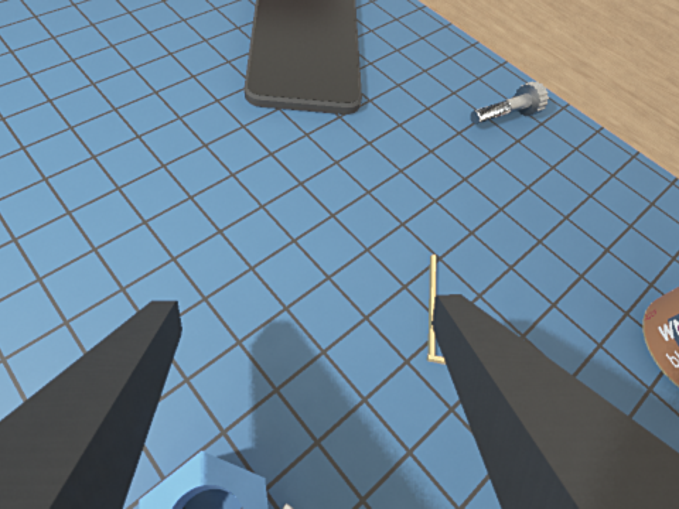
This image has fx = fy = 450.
Of the two, the hex key at <432, 291> and the bolt at <524, 102>, which is closest to the camera? Return JSON.
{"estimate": "hex key"}
what depth is the phone at <304, 57> at
Measure in centimeters. A rough figure will do. Return JSON.
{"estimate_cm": 27}
Give the depth of point <604, 209> relative to the camera. Measure in centimeters. A rough figure will do. Return JSON.
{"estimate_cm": 26}
Which is more close to camera, point <491, 222> or point <567, 28>? Return JSON.
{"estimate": "point <491, 222>"}
What distance separates point <126, 249> from the camera (centimeters)? A rough figure will do. Return JSON.
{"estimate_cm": 20}
Please report the distance between the lens and point <228, 16>. Measure in centimeters. A rough figure will do. Return JSON.
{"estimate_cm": 30}
Estimate the distance between the camera and point <357, 96>. Measure in centimeters. A rough figure will do. Return JSON.
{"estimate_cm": 26}
